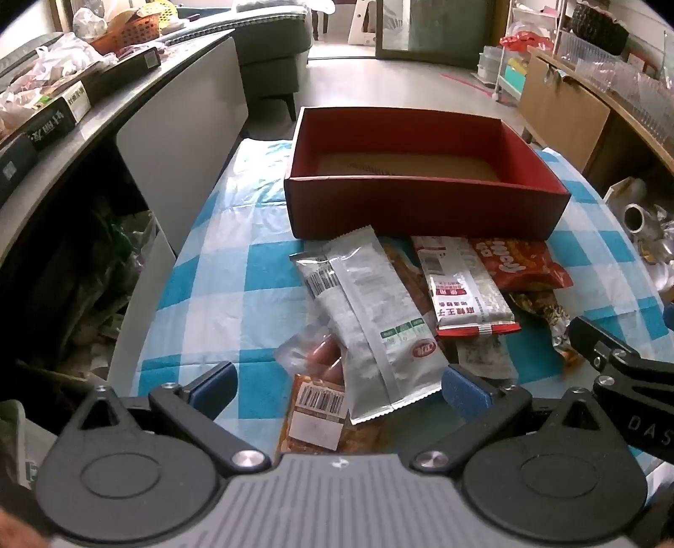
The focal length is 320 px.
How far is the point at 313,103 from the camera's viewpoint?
3.540 ft

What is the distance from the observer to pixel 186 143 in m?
0.467

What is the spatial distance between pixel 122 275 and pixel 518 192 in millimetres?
471

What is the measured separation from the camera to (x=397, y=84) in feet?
3.971

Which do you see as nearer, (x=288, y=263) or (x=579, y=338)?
(x=579, y=338)

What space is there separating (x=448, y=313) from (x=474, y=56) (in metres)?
2.085

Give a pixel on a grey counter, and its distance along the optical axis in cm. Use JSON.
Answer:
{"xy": [139, 101], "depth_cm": 30.7}

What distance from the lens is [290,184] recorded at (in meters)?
0.244

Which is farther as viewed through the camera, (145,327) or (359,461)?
(145,327)

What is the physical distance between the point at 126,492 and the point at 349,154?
0.416 m

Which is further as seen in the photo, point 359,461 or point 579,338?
point 579,338

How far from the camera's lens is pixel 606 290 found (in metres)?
0.259

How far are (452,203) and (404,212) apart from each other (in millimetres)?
46

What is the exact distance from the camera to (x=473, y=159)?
39.3 cm

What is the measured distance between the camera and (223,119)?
628mm

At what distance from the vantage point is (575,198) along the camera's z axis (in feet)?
1.135

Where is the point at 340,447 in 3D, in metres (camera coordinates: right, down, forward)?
(0.001, 0.095, 0.178)

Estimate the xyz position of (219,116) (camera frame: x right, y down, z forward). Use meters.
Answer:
(-0.276, -0.406, 0.599)
